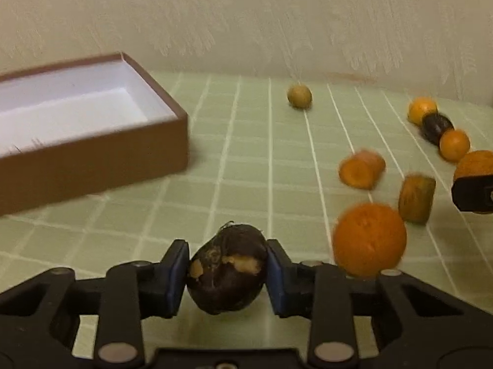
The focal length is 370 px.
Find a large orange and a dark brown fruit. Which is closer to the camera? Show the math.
Large orange: at (369, 236), depth: about 17.7 cm
Dark brown fruit: at (226, 274), depth: about 12.2 cm
Depths: 12.2 < 17.7
Closer to the camera: dark brown fruit
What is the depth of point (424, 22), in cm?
43.3
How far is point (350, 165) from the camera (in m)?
0.261
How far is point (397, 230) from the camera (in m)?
0.179
